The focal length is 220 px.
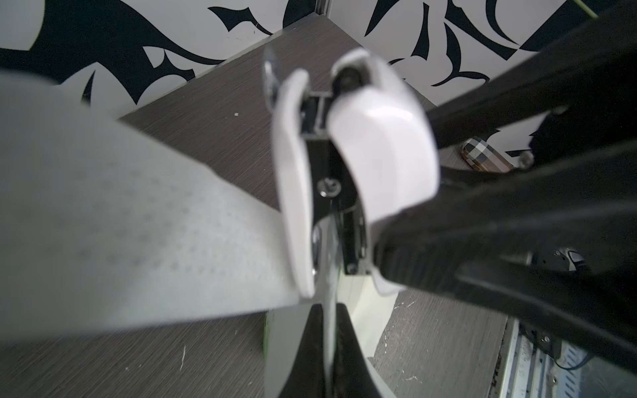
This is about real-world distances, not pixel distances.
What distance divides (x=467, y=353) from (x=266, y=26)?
741mm

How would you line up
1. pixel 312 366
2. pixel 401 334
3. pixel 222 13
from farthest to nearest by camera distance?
1. pixel 222 13
2. pixel 401 334
3. pixel 312 366

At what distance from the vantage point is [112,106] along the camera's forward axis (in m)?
0.369

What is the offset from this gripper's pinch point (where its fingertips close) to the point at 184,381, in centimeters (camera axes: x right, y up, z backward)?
(-16.5, -15.9, -16.5)

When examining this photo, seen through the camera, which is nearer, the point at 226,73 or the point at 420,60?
the point at 226,73

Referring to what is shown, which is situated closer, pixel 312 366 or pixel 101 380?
pixel 312 366

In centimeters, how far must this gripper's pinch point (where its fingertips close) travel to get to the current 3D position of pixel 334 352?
2.7

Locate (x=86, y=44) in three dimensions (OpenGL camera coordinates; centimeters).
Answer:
(-32.5, 18.7, -30.3)

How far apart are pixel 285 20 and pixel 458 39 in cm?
42.7

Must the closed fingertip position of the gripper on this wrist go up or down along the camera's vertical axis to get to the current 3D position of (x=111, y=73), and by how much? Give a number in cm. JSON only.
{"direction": "up", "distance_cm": 22.2}

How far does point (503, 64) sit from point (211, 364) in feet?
2.458

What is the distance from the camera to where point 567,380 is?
37.0 cm

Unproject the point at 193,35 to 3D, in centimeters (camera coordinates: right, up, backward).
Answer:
(-24.4, 27.1, -41.2)

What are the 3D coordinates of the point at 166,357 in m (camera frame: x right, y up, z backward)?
(-0.190, -0.185, -0.265)

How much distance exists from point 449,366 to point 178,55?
0.672m

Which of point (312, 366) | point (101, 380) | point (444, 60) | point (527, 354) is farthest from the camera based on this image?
point (444, 60)

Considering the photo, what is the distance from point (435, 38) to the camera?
1.795 ft

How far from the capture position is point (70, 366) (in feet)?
0.801

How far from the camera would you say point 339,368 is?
0.200 ft

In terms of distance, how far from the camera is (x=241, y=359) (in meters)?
0.281

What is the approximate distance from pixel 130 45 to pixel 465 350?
69.0 centimetres

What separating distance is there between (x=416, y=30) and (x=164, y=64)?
22.40 inches

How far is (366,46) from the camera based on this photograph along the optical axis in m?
0.660

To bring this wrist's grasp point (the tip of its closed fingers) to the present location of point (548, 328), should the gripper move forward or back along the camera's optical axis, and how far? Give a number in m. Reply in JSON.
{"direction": "back", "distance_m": 0.041}

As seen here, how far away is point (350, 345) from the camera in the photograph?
0.221ft

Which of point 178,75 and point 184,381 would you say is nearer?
point 184,381

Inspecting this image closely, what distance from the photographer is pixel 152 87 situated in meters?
0.404
